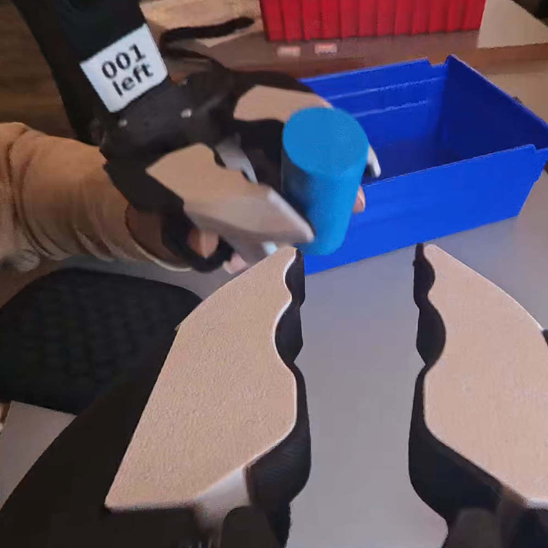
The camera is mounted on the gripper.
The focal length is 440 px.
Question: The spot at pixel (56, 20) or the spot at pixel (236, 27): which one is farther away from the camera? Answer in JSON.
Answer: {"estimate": "spot at pixel (236, 27)"}

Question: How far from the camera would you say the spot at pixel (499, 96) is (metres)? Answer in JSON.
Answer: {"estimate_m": 0.445}

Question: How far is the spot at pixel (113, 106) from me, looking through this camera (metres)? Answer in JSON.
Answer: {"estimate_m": 0.254}

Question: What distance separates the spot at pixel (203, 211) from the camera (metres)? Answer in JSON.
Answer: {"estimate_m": 0.182}

